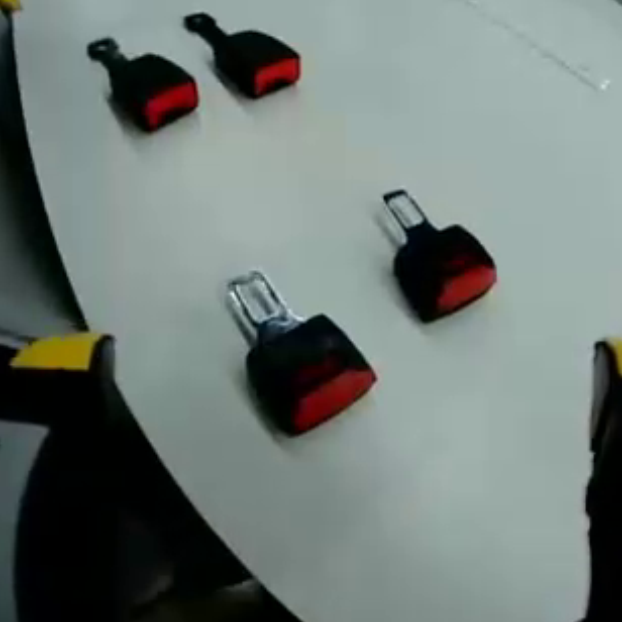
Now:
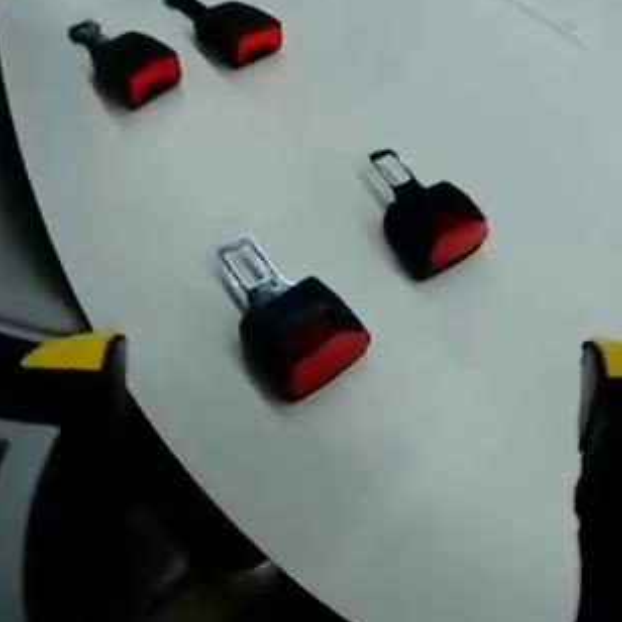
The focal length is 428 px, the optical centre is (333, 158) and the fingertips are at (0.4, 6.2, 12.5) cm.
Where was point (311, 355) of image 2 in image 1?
[317, 390]
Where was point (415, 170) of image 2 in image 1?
[427, 212]
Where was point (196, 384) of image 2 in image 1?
[202, 411]
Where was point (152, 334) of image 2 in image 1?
[159, 359]
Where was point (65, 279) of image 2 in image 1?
[73, 297]
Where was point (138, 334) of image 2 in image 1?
[140, 355]
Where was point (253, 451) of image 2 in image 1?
[254, 477]
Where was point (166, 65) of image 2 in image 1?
[184, 90]
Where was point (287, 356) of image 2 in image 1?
[293, 391]
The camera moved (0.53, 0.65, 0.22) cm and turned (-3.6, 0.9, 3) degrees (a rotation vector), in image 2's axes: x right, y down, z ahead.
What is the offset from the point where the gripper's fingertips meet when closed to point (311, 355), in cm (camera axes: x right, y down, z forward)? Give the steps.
In image 1: (317, 390)
Lens distortion: too large to triangulate
Estimated depth ≈ 17.4 cm
Right of the camera ≈ -1.0 cm
Down from the camera ≈ 8.7 cm
Offset = (right, down, depth) - fingertips = (-1.0, 8.7, 17.4) - (0.4, 6.2, 12.5) = (-1.4, 2.5, 4.9) cm
Between the fingers? no
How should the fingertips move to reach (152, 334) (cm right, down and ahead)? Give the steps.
In image 1: (159, 359)
Lens distortion: noticeable, but triangulation still works here
Corrected for the turn = (159, 359) rotated by (3.6, -0.9, -3) degrees = (166, 337)
Disparity in x = 166 - 152 = 14 px
Pixels from centre = 166 - 333 = -167 px
Depth = (focal length × move right - pixels from centre × move ahead) / disparity = (428 × 0.53 - (-167) × 0.22) / 14 = (226.84 - (-36.74)) / 14 = 263.58 / 14 = 18.8 cm
Right of the camera ≈ -9.1 cm
Down from the camera ≈ 8.9 cm
Offset = (right, down, depth) - fingertips = (-9.1, 8.9, 18.8) - (0.4, 6.2, 12.5) = (-9.5, 2.7, 6.3) cm
Between the fingers? no
